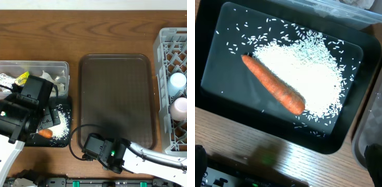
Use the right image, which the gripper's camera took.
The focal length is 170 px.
### How big is the orange carrot at [273, 84] along its longest side? A rough figure will do.
133 millimeters, roughly.

### What's the camera depth reading for the orange carrot at [273, 84]? A rough figure will do.
Approximately 271 millimeters.

